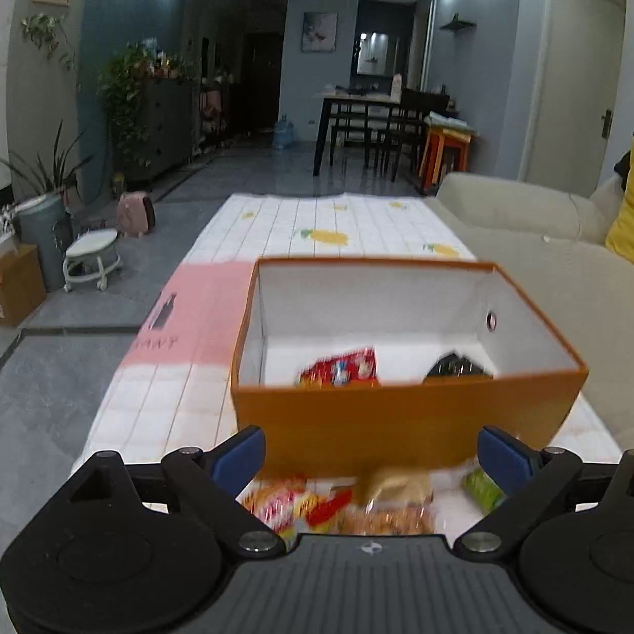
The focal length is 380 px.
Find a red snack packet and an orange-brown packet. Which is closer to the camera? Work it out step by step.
Red snack packet: pixel (341, 370), depth ≈ 37.2 cm
Orange-brown packet: pixel (395, 515), depth ≈ 26.6 cm
Comparison: 26.6 < 37.2
Closer to the camera: orange-brown packet
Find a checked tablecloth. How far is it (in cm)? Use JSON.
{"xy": [328, 225], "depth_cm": 84.8}
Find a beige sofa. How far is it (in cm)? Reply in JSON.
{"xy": [599, 306], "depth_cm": 67.2}
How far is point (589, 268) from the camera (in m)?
0.832
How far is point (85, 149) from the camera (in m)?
1.832
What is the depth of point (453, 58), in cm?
290.1
